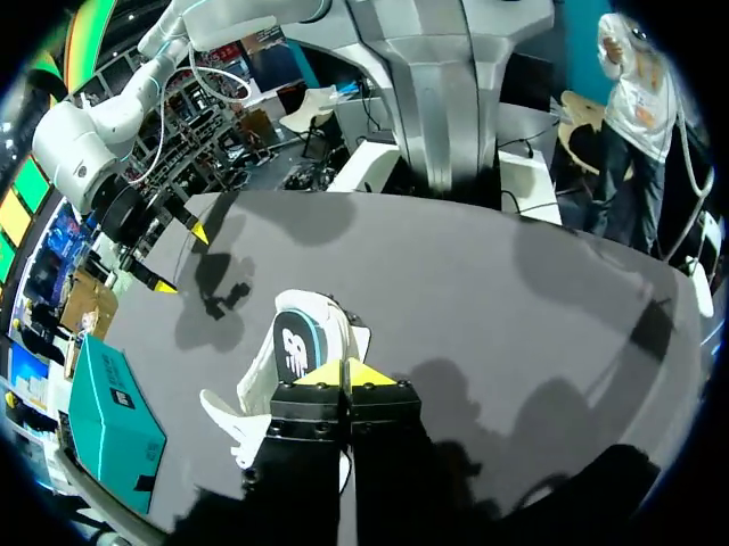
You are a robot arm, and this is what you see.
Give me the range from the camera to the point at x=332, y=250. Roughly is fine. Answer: 40cm
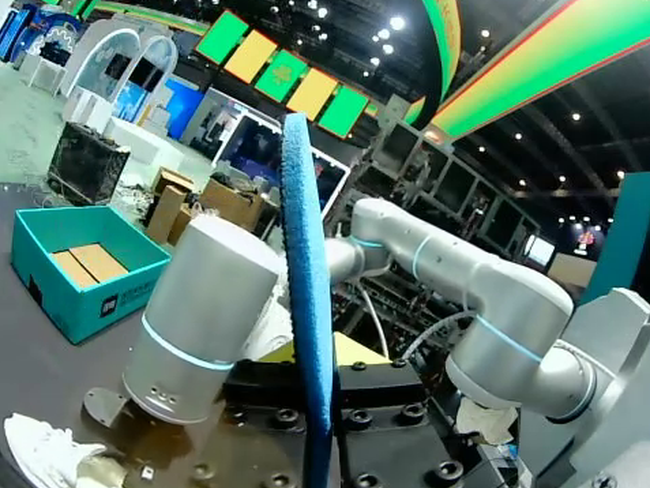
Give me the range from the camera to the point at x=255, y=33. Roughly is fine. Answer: 611cm
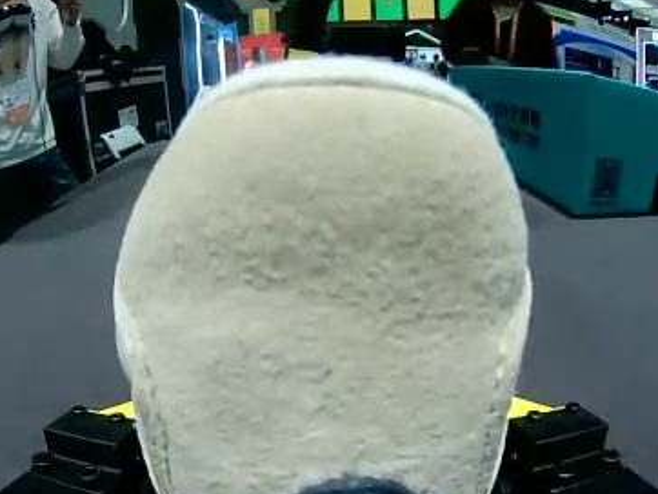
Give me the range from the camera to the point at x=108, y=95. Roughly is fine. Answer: 175cm
